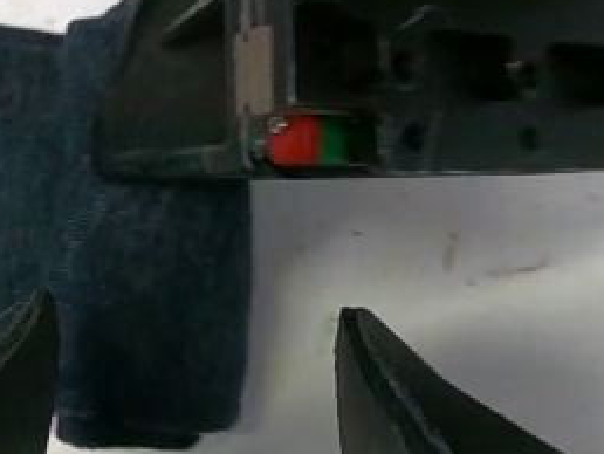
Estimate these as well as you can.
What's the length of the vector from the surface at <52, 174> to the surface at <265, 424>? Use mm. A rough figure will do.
Around 71mm.
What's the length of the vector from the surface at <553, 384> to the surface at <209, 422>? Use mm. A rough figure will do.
Around 80mm.
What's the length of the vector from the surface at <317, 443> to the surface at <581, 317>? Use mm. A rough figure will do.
Around 66mm.
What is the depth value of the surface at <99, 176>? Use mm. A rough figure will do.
Roughly 178mm from the viewpoint.
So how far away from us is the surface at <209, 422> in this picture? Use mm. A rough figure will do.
Maybe 177mm.
